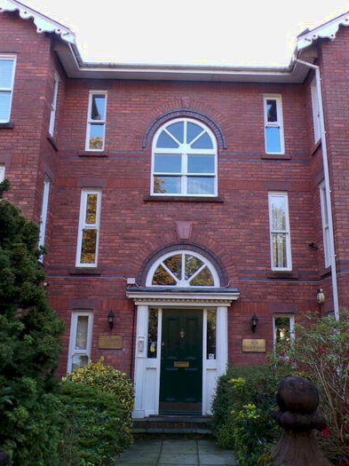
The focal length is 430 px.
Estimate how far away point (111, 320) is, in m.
8.854
